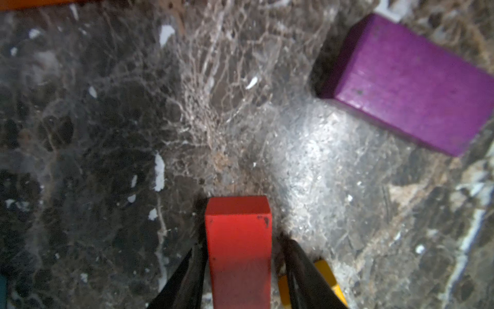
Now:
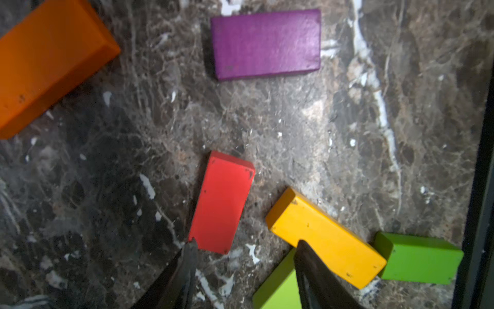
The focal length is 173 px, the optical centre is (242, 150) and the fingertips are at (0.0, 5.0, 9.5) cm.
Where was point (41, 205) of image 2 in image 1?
[4, 123]
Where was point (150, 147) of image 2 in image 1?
[188, 129]
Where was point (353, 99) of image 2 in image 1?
[451, 204]
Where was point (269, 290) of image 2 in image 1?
out of view
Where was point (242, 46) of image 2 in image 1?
[389, 75]
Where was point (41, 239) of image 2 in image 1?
out of view
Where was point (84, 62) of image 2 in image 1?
out of view
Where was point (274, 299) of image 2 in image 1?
out of view
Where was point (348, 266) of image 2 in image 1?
out of view
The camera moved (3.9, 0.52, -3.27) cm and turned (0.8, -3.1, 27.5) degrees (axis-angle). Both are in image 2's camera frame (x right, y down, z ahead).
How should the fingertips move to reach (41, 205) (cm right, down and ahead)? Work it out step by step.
Same point in image 1: (4, 123)
Lens distortion: small, but non-square pixels can throw off triangulation
Estimated depth ≈ 11.8 cm
Right of the camera ≈ -13.7 cm
Down from the camera ≈ 3.6 cm
Offset = (right, down, depth) - fingertips = (-13.7, 3.6, 11.8) - (0.0, 5.0, 9.5) = (-13.7, -1.4, 2.3) cm
Between the fingers? no
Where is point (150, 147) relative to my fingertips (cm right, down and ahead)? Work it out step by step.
Same point in image 1: (188, 129)
Lens distortion: small
Corrected for the turn = (188, 129) rotated by (-0.8, 3.1, -27.5) degrees = (195, 156)
Disparity in x = 195 - 150 = 45 px
Pixels from centre = 195 - 242 = -47 px
Depth = (focal length * move right - pixels from centre * move ahead) / disparity = (173 * 3.9 - (-47) * (-3.27)) / 45 = (674.7 - 153.69) / 45 = 521.01 / 45 = 11.6 cm
Right of the camera = (x - centre x) * depth / focal length = (150 - 242) * 11.6 / 173 = -6.2 cm
Down from the camera = (y - centre y) * depth / focal length = (147 - 150) * 11.6 / 173 = -0.2 cm
Offset = (right, down, depth) - fingertips = (-6.2, -0.2, 11.6) - (0.0, 5.0, 9.5) = (-6.2, -5.2, 2.1) cm
Between the fingers? no
